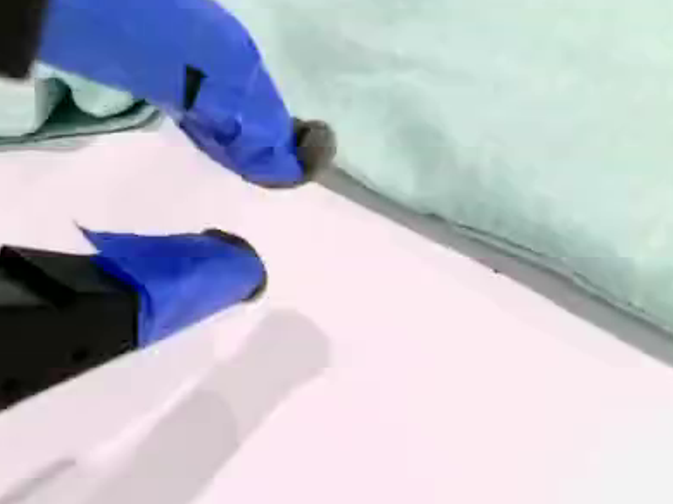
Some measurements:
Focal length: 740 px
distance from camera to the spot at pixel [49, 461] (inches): 6.3
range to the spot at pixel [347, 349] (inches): 6.2
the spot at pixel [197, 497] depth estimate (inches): 5.6
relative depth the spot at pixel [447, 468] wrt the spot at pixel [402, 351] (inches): -0.9
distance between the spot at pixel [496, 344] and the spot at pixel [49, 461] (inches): 3.9
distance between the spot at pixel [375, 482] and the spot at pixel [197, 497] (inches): 1.4
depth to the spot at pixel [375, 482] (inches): 5.3
